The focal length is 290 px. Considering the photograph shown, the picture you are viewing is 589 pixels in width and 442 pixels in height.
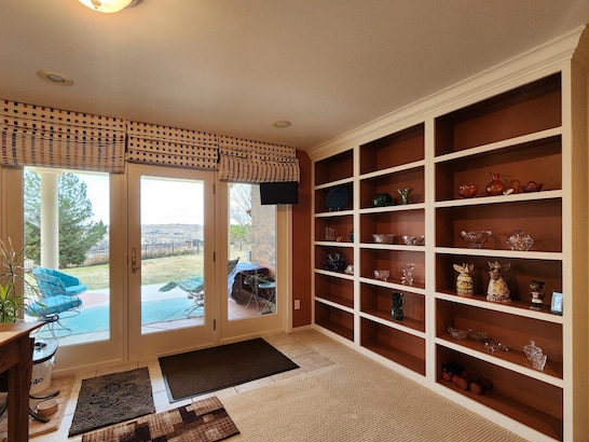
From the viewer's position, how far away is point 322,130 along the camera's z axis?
312 centimetres

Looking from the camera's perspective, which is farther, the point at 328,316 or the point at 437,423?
the point at 328,316

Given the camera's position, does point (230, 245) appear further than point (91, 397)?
Yes

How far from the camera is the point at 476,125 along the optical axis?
7.90 feet

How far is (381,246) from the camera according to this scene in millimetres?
2805

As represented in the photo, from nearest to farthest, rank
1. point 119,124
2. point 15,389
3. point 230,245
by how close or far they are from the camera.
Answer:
point 15,389, point 119,124, point 230,245

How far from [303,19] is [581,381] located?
255cm

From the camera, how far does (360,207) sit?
10.2 feet

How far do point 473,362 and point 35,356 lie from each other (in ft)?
11.1

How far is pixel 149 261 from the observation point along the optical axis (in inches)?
114

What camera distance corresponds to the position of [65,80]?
2.00 meters

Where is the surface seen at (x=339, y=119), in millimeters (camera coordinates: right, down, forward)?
(424, -970, 2812)

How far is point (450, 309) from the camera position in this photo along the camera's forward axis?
2447mm

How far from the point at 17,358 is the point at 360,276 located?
2.70 metres

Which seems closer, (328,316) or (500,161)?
(500,161)

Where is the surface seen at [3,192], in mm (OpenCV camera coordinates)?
(-2427, -234, 2332)

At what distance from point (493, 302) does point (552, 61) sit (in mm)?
1500

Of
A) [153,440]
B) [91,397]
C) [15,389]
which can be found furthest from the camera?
[91,397]

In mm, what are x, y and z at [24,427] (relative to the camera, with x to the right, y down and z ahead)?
(-1429, 1093, 1427)

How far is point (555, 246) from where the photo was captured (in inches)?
76.4

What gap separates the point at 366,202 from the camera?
123 inches

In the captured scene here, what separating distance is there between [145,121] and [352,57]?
6.66ft

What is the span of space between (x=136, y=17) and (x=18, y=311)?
241 centimetres
